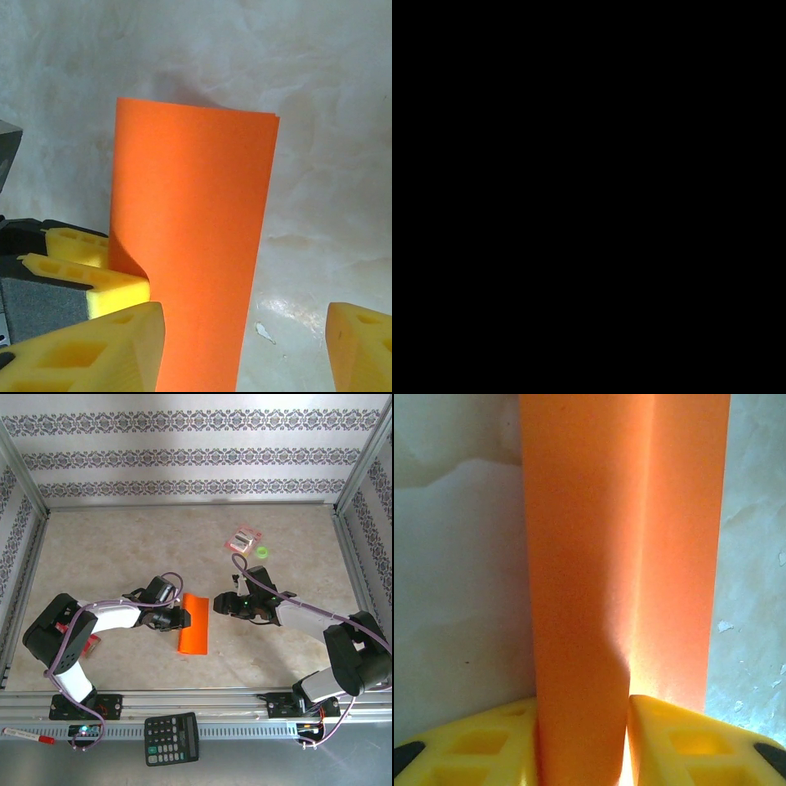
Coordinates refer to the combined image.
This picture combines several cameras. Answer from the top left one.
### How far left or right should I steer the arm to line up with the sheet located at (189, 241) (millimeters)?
Left by 27 mm.

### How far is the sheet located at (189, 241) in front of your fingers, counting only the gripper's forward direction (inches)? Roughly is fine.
About 3 in.

